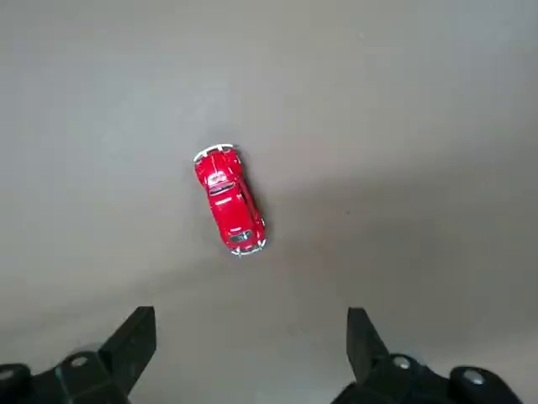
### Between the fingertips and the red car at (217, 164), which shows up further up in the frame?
The red car at (217, 164).

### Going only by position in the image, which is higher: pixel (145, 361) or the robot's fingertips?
The robot's fingertips.

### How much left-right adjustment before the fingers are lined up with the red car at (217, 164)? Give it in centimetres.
Left 4.7 centimetres.

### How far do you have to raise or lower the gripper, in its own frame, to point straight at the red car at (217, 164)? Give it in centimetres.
Up 7.0 centimetres.

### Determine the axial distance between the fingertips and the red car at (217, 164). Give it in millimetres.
176 millimetres.

